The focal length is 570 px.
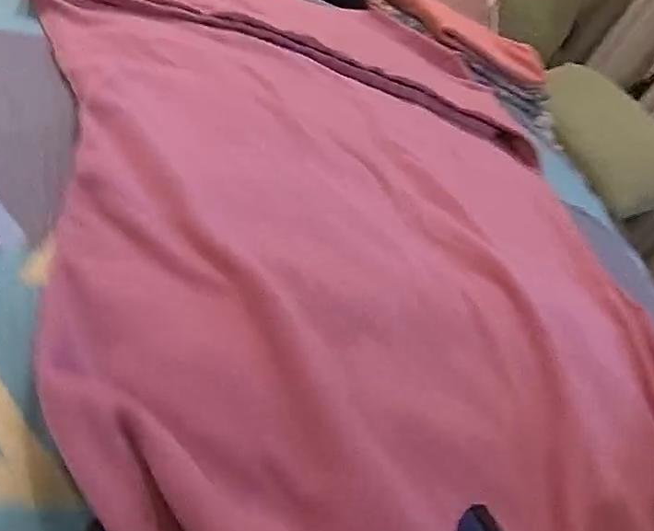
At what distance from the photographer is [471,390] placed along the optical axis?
183 millimetres

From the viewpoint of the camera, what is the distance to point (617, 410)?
234 millimetres

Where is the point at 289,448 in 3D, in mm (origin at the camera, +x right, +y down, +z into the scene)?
(-9, 43, 129)

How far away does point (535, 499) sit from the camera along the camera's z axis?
166 millimetres

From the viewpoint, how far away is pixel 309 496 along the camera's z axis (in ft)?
0.402

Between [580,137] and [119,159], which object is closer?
[119,159]

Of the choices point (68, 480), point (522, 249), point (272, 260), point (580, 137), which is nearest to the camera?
point (68, 480)

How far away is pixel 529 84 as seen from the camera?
651 mm

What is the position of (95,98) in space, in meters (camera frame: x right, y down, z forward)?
(-0.087, -0.068, 0.201)

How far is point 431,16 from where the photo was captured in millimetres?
578

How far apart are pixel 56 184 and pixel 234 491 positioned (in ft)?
0.383

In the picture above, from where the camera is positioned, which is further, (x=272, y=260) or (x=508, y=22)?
(x=508, y=22)

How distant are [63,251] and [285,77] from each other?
0.678ft

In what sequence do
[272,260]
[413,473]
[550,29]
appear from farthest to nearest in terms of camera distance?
[550,29], [272,260], [413,473]

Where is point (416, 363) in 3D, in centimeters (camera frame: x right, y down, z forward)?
(2.9, 3.1, 17.9)

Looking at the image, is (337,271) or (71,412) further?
(337,271)

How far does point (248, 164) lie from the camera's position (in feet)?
0.720

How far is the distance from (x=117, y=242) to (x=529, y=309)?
0.173m

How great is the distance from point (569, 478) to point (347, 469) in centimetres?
9.7

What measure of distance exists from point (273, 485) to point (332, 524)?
1.7 cm

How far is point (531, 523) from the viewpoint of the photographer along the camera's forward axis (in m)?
0.158

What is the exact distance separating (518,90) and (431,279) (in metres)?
0.527

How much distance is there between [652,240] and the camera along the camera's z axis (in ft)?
4.351
